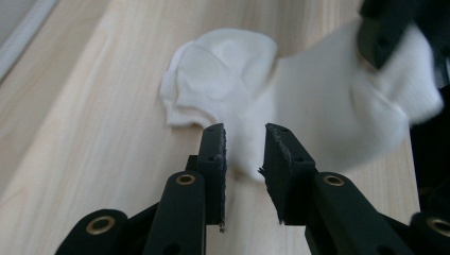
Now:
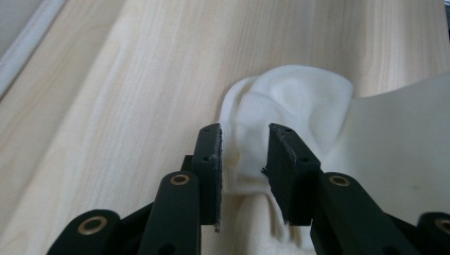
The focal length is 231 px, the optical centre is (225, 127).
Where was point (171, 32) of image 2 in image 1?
[152, 23]
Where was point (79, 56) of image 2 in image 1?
[71, 44]
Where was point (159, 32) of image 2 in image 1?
[142, 23]
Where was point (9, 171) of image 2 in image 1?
[10, 139]
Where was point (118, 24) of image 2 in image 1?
[105, 18]
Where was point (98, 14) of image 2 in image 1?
[88, 9]
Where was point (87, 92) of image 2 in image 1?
[78, 74]
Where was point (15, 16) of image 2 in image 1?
[15, 9]
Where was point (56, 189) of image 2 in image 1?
[51, 154]
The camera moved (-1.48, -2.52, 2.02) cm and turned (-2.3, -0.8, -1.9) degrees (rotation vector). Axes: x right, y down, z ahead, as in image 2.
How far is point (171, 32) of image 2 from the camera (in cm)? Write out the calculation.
In image 1: (152, 23)
Lens distortion: small
Corrected for the turn = (152, 23) rotated by (2.3, 0.8, 1.9) degrees = (158, 10)
Shift in y = 10 − 32 = -22 px
Pixels from centre = 10 − 127 = -117 px
Depth = (focal length × move down − pixels from centre × move ahead) / shift = (231 × (-2.52) − (-117) × 2.02) / (-22) = (-582.12 − (-236.34)) / (-22) = -345.78 / (-22) = 15.7 cm
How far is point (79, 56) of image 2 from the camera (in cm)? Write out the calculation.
In image 1: (71, 44)
Lens distortion: small
Corrected for the turn = (71, 44) rotated by (2.3, 0.8, 1.9) degrees = (76, 29)
Shift in y = 29 − 56 = -27 px
Pixels from centre = 29 − 127 = -98 px
Depth = (focal length × move down − pixels from centre × move ahead) / shift = (231 × (-2.52) − (-98) × 2.02) / (-27) = (-582.12 − (-197.96)) / (-27) = -384.16 / (-27) = 14.2 cm
